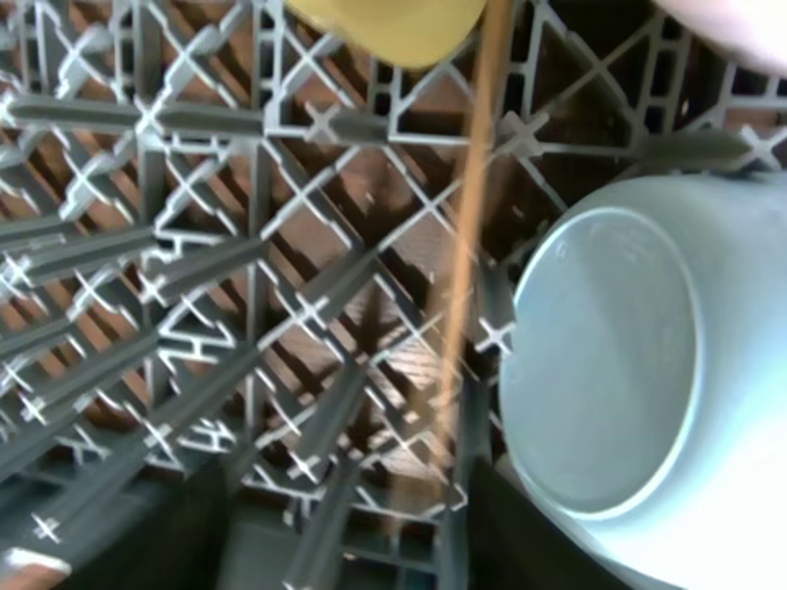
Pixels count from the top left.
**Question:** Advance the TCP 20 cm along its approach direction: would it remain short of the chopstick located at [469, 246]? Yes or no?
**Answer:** No.

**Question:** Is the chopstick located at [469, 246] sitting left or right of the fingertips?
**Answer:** Right.

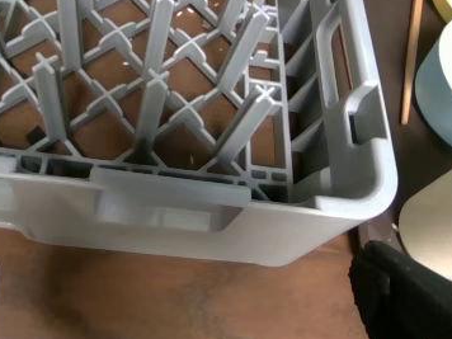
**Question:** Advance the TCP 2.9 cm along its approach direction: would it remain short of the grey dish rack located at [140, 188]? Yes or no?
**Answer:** Yes.

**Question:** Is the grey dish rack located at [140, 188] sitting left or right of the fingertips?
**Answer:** Left.

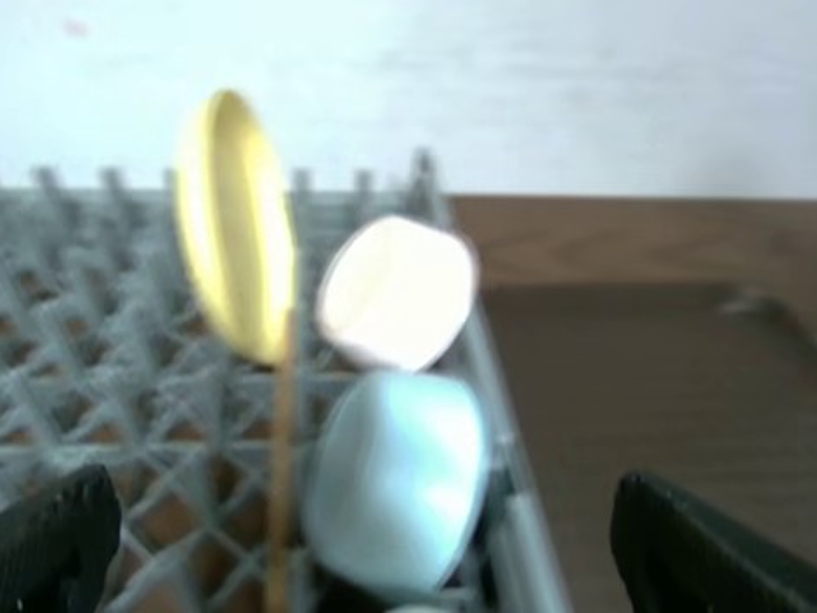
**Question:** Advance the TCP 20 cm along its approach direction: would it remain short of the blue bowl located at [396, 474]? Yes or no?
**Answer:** No.

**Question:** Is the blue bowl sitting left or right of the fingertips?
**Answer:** Right.

